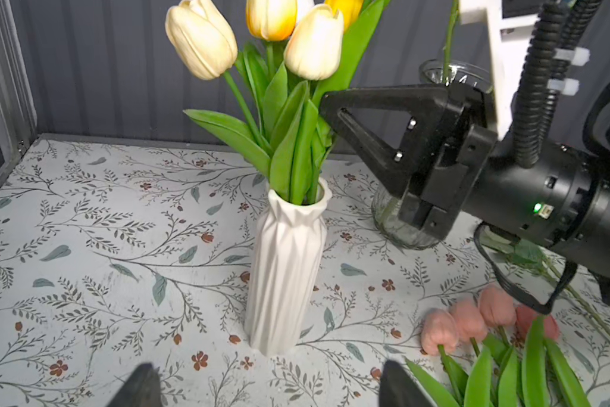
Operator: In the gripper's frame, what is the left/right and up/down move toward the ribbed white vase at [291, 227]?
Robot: It's 2 cm to the right and 10 cm down in the gripper's frame.
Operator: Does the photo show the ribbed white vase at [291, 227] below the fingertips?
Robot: No.
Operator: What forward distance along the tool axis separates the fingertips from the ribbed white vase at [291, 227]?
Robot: 19 cm ahead.
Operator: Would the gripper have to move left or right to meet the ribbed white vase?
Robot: Right, no doubt.
